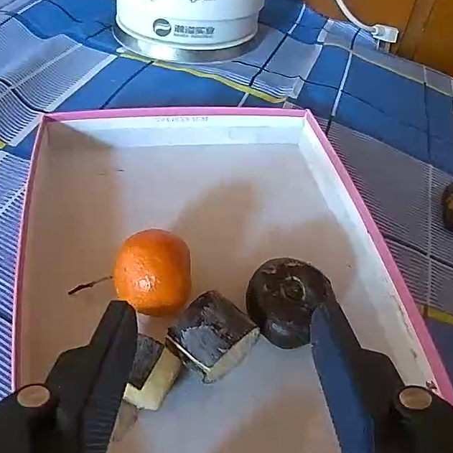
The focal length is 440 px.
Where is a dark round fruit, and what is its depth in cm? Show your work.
Location: (286, 303)
Edge pixels: (264, 336), (307, 262)
Size in pixels = √((307 - 264)² + (336 - 262)²) = 86 px
Actual size ≈ 4.2 cm
Distance = focal length · actual size / size in pixels = 440 · 4.2 / 86 = 21.5 cm
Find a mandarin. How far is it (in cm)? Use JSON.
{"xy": [153, 272], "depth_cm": 19.1}
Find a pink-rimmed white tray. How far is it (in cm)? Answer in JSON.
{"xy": [177, 115], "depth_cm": 29.3}
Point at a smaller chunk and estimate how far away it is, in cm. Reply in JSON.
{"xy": [153, 370], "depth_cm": 16.5}
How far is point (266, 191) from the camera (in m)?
0.288
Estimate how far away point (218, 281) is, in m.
0.235
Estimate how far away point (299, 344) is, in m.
0.202
